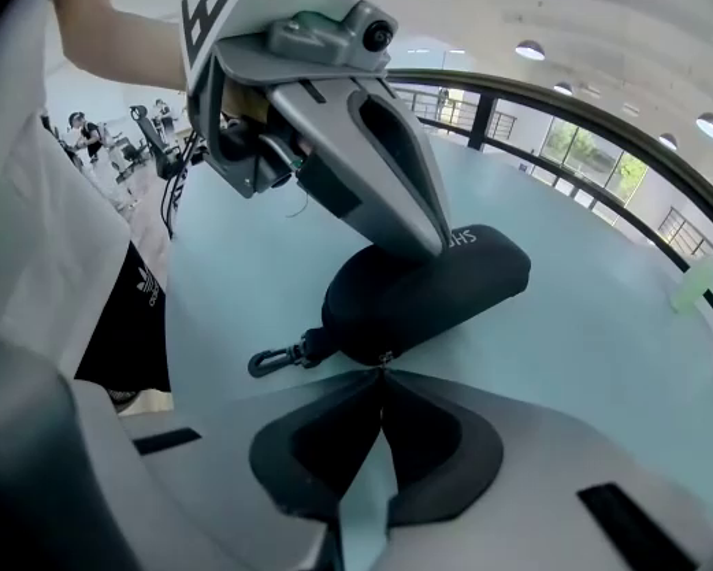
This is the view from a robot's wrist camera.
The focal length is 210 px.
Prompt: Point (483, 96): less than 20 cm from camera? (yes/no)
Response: No.

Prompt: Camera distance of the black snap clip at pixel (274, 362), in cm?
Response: Roughly 12.9 cm.

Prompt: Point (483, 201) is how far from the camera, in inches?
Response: Roughly 11.0 in.

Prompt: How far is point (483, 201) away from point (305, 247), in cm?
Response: Roughly 28.4 cm.

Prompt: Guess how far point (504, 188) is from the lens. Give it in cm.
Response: Roughly 32.7 cm.

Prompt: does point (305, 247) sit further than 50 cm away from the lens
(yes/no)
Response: No.

